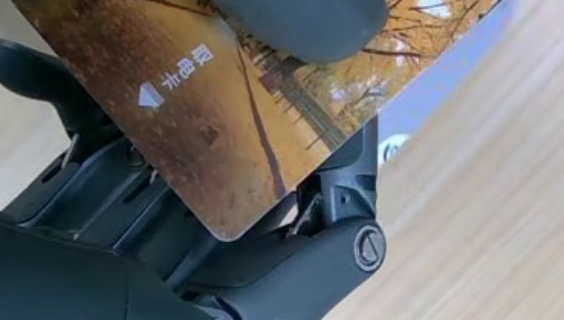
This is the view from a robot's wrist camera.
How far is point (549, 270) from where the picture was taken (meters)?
0.245 meters
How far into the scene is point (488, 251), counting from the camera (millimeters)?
239 millimeters
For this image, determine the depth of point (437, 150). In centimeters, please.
22.4 centimeters
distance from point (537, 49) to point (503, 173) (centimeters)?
4.5 centimeters
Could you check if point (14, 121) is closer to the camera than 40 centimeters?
Yes
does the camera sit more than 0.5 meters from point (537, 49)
No
